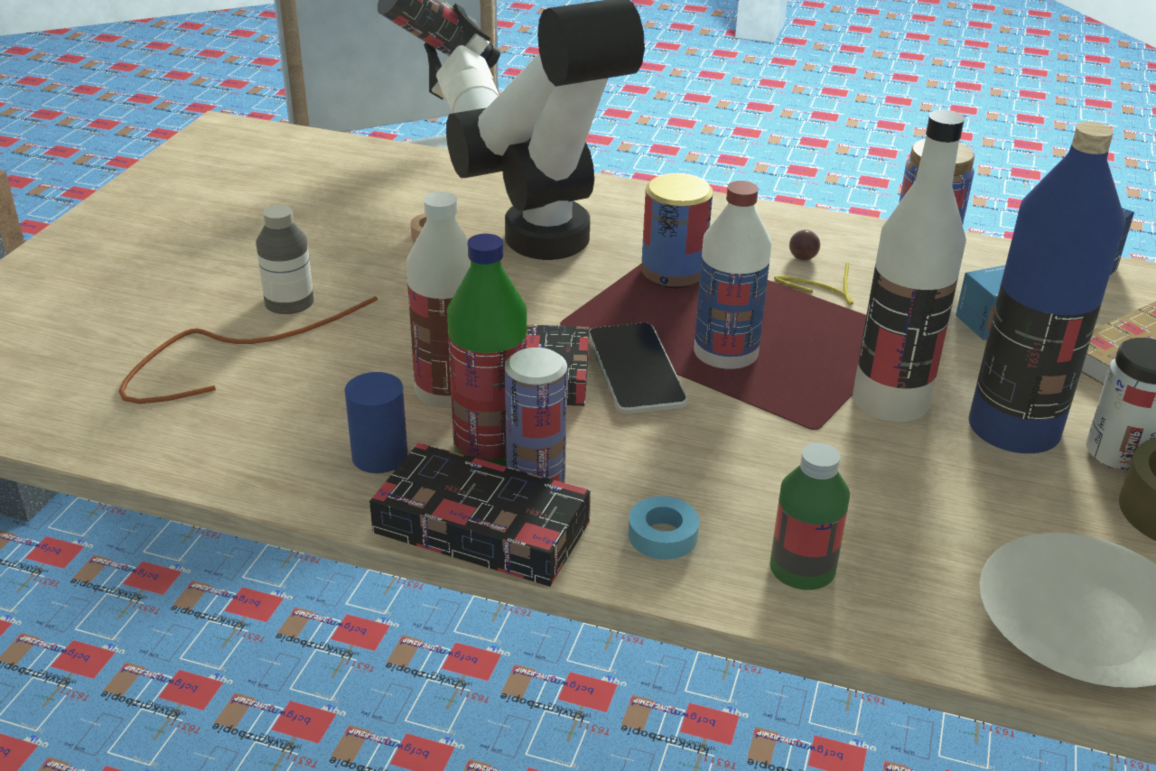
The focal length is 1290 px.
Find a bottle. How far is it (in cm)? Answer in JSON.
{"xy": [810, 520], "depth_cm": 102.1}
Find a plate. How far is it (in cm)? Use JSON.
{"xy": [1076, 606], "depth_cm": 104.9}
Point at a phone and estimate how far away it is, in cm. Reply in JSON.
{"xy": [637, 368], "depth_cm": 130.5}
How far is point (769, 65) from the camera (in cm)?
416.9
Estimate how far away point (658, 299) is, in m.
1.43
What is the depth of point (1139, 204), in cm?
341.4
